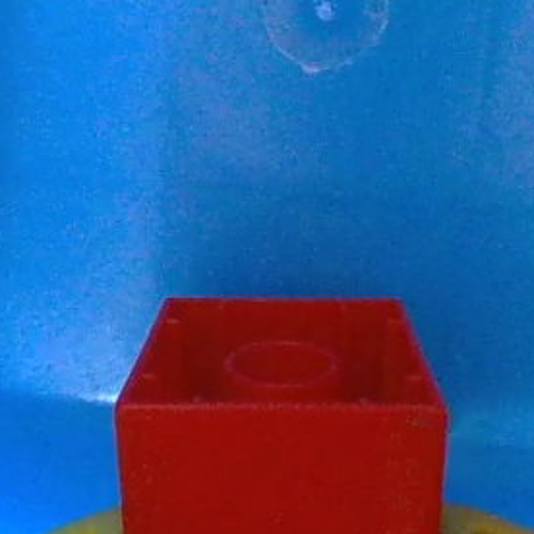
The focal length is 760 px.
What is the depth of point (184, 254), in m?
0.107
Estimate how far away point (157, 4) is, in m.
0.098
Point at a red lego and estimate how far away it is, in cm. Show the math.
Pixel: (279, 422)
Edge pixels: (123, 510), (441, 513)
Size in the image = √((441 - 123)² + (513 - 510)²) = 318 px
Actual size ≈ 3.0 cm
Depth = focal length × actual size / size in the image = 760 × 3.0 / 318 = 7.2 cm
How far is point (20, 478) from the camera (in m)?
0.121
